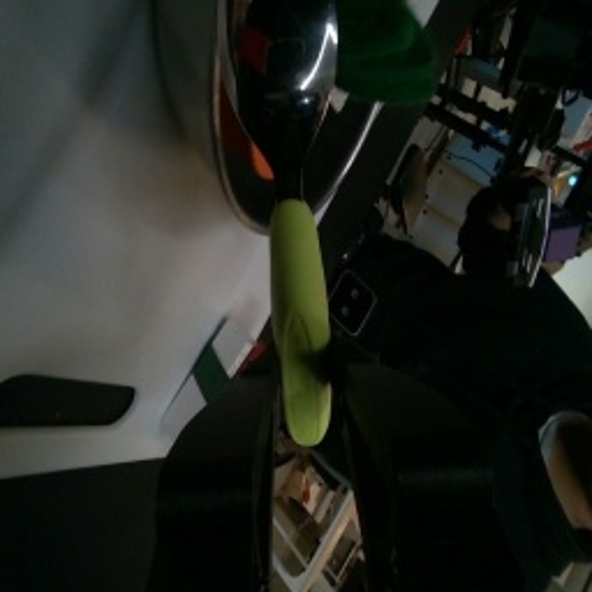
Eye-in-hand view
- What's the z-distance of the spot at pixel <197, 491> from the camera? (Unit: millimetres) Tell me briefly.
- The distance from the camera to the spot at pixel <197, 491> is 69 millimetres.
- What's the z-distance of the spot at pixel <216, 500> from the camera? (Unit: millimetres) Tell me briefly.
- The distance from the camera to the spot at pixel <216, 500> is 69 millimetres.
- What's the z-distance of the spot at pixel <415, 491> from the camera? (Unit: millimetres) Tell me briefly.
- The distance from the camera to the spot at pixel <415, 491> is 71 millimetres.
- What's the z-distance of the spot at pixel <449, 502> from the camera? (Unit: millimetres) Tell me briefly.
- The distance from the camera to the spot at pixel <449, 502> is 72 millimetres.
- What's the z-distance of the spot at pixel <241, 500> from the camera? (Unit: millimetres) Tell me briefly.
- The distance from the camera to the spot at pixel <241, 500> is 69 millimetres.
